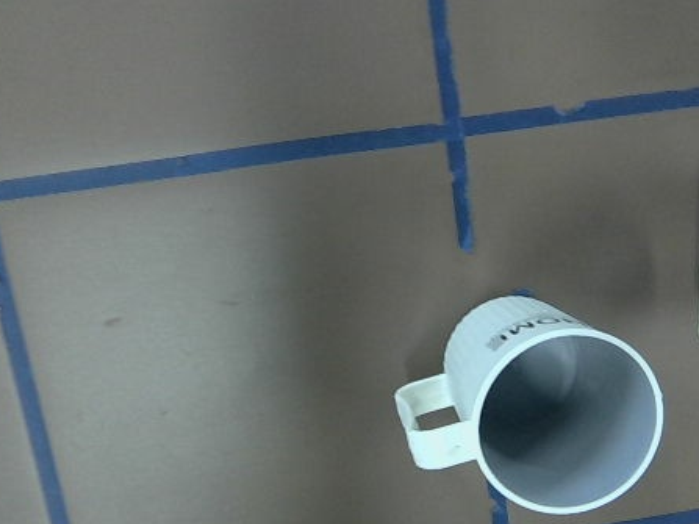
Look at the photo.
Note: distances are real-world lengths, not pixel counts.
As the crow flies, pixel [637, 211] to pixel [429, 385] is 152 mm.
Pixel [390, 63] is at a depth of 387 mm.
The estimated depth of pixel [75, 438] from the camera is 408 mm.
